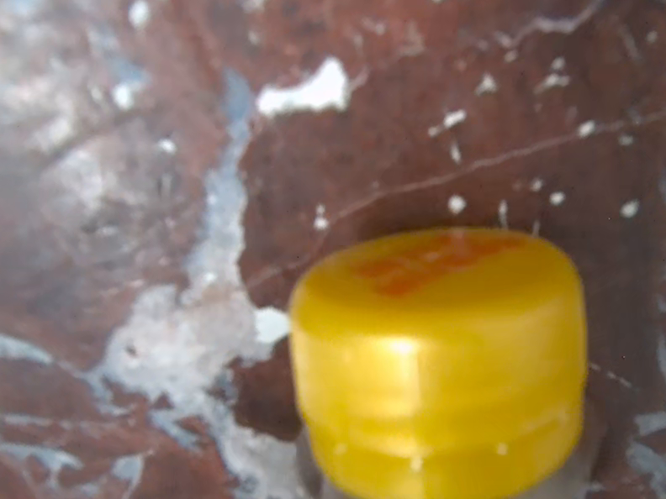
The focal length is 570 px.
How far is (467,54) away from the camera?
0.06 m

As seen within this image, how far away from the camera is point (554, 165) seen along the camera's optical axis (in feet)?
0.22

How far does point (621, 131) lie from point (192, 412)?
0.221 feet

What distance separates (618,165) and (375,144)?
0.103 feet

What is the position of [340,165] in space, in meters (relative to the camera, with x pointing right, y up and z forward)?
(0.002, 0.009, 0.070)

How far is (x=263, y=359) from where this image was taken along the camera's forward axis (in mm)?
81

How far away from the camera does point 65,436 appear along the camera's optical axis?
86 mm

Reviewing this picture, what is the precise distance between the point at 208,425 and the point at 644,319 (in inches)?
2.55

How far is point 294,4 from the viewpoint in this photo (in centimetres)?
6.3

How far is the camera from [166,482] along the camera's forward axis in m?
0.09

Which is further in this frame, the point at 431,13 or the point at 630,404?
the point at 630,404

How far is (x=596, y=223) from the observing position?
71mm

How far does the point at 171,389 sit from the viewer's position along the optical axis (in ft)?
0.27

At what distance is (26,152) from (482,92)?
1.97 inches

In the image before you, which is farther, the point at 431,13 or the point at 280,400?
the point at 280,400

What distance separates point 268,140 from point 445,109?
21 mm

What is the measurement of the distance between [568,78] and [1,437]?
85mm

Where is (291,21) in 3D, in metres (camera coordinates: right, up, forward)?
(-0.004, 0.022, 0.064)

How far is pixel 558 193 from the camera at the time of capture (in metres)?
0.07

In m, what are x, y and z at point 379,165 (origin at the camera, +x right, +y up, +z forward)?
(0.006, 0.009, 0.069)
